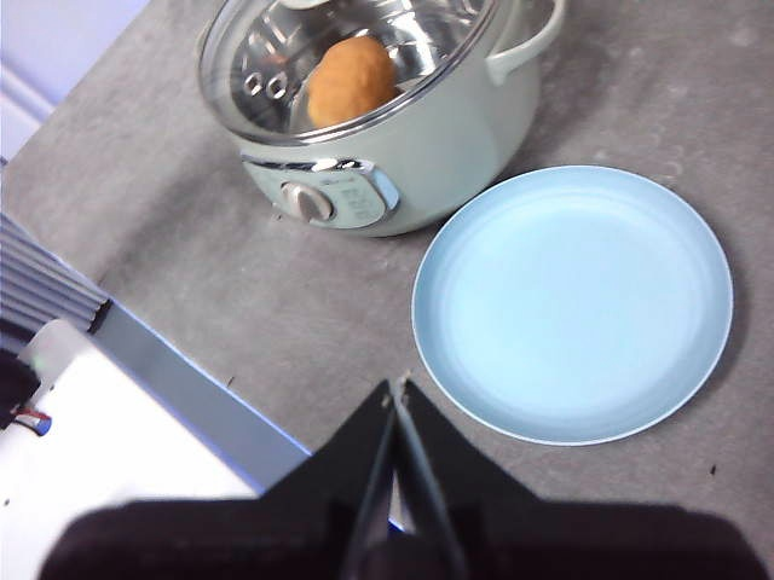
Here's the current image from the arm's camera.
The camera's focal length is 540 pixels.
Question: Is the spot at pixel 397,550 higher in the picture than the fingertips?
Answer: No

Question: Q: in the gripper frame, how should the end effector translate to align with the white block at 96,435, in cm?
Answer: 26.1 centimeters left, 22.1 centimeters down

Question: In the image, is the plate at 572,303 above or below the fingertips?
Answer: Above

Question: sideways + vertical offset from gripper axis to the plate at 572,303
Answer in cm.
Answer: 12.1 centimeters right, 7.2 centimeters down

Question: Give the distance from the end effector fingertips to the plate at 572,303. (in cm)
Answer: Approx. 26.7 centimeters

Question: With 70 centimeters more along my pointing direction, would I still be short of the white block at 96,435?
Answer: No

